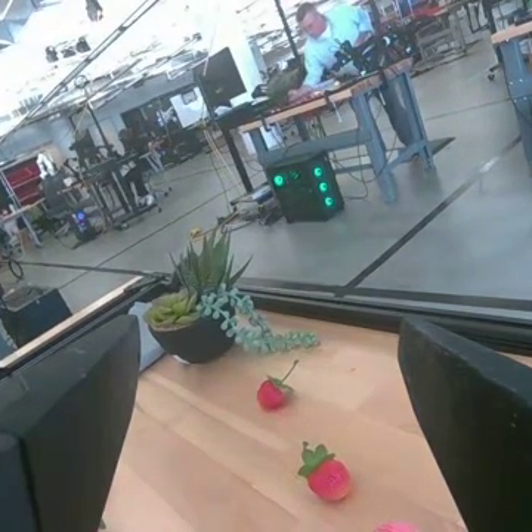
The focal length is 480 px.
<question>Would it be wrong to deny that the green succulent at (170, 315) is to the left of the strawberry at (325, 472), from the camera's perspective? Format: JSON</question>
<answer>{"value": "yes"}</answer>
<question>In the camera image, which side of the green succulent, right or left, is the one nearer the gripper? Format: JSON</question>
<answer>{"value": "right"}</answer>
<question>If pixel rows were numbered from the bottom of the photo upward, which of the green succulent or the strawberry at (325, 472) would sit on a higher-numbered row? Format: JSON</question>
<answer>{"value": "the green succulent"}</answer>
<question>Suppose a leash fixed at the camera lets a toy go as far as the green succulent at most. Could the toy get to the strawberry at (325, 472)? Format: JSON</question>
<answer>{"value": "yes"}</answer>
